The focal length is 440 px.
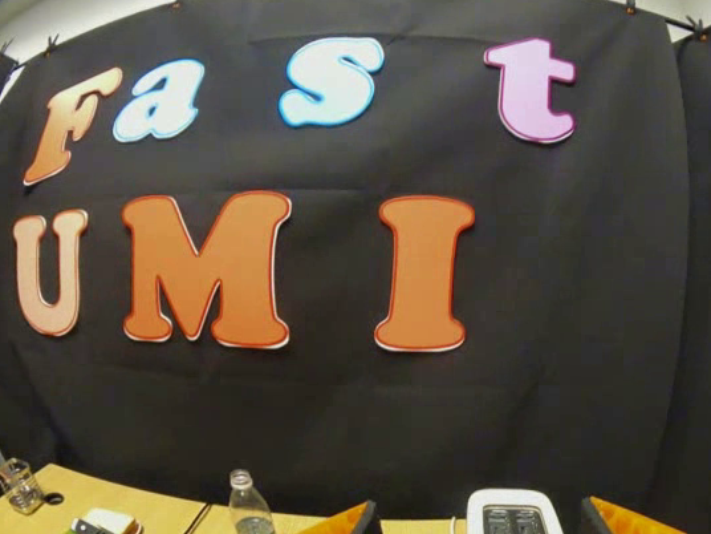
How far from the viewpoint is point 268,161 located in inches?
29.90

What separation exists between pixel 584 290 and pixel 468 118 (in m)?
0.42

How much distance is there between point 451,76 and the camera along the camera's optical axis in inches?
29.03

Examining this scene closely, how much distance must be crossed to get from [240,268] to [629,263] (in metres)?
0.71

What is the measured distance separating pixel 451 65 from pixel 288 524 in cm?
101.9

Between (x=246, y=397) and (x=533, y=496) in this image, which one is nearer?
(x=533, y=496)

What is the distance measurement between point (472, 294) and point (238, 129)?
0.57m

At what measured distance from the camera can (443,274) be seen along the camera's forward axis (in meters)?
0.71

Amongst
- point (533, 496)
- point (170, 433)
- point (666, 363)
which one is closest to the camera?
point (533, 496)

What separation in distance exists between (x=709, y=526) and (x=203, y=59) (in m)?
1.52

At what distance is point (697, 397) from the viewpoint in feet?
1.95

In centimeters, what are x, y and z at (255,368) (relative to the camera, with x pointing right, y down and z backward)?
(-18.8, 19.8, -73.7)

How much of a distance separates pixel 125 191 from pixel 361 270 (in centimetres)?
54.6

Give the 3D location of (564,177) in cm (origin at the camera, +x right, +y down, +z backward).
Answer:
(37.4, -20.0, -70.6)

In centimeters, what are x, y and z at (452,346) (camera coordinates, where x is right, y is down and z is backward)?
(16.5, 15.4, -70.4)

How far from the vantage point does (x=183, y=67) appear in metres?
0.83

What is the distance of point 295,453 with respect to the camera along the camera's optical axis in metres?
0.72

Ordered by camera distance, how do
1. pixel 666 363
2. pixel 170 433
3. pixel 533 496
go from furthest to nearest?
pixel 170 433 > pixel 666 363 > pixel 533 496

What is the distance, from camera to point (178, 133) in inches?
31.26

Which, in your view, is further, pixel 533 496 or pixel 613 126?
pixel 613 126

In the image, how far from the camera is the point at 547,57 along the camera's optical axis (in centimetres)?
71.9

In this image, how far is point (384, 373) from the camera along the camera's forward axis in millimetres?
713

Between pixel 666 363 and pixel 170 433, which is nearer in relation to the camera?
pixel 666 363
